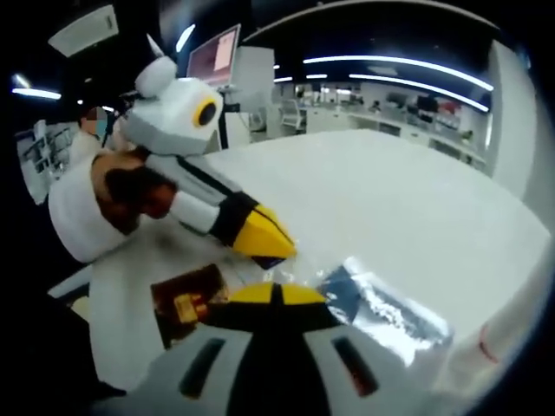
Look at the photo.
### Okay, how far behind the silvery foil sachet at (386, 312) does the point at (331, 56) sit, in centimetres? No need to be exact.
338

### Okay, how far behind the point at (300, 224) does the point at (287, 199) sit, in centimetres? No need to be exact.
4

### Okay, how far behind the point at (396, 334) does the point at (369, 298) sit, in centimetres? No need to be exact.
3

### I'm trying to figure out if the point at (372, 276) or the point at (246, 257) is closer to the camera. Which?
point at (372, 276)

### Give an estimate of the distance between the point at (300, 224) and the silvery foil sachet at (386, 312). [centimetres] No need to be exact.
13

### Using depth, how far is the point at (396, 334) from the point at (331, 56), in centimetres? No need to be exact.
547

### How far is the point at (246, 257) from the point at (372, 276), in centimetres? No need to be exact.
11

